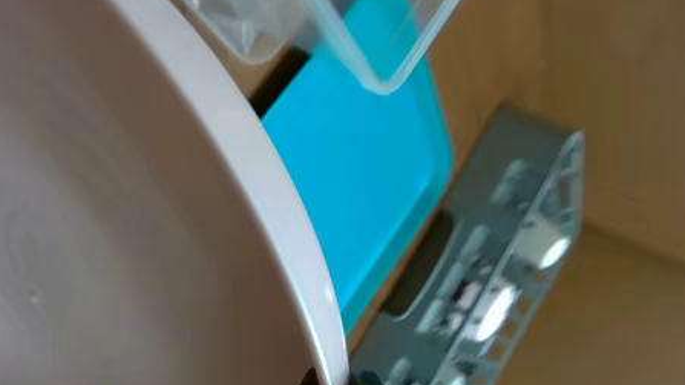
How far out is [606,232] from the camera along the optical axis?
3.776 feet

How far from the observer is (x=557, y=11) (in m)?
0.64

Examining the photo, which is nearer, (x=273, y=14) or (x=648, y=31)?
(x=273, y=14)

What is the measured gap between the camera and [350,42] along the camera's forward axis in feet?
0.66

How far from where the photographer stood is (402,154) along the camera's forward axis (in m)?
0.50

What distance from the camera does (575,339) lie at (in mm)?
1120

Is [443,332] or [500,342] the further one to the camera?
[500,342]

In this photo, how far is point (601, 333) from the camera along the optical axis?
1106 millimetres

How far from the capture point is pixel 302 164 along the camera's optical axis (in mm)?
380

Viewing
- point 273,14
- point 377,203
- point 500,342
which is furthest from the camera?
point 500,342

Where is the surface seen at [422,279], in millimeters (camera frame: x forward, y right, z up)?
(620, 99, -110)

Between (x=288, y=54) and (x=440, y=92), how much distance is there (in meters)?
0.23

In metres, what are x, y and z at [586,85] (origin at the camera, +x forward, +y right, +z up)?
(0.726, 0.353, 0.155)

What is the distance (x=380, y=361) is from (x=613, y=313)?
30.01 inches

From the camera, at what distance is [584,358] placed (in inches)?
43.39

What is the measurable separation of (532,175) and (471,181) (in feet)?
0.24

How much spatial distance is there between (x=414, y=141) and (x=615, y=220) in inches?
30.17

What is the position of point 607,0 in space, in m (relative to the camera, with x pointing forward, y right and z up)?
(0.574, 0.302, 0.218)

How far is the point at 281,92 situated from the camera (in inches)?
13.05

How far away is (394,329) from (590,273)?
0.75 metres

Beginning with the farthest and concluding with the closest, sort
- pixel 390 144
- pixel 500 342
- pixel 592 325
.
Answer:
pixel 592 325
pixel 500 342
pixel 390 144

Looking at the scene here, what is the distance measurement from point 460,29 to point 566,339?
0.90 metres
